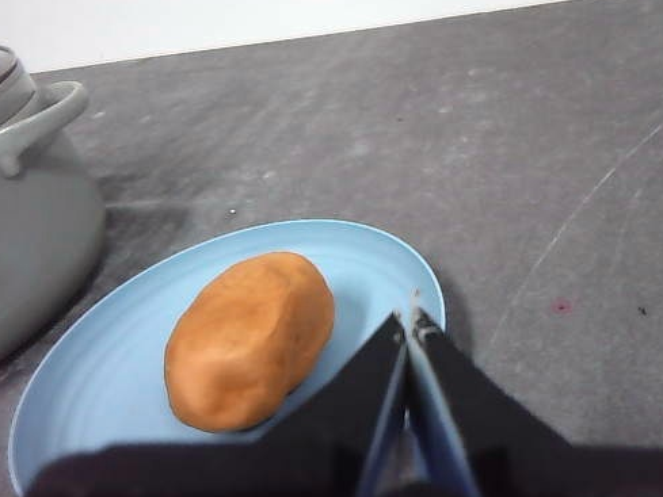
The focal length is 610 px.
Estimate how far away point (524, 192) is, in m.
0.396
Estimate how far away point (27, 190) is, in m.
0.330
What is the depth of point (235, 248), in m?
0.370
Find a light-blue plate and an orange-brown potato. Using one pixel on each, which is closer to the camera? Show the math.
Light-blue plate: pixel (95, 393), depth ≈ 30.1 cm
Orange-brown potato: pixel (252, 335), depth ≈ 24.7 cm
Compare the depths: 24.7 < 30.1
Answer: orange-brown potato
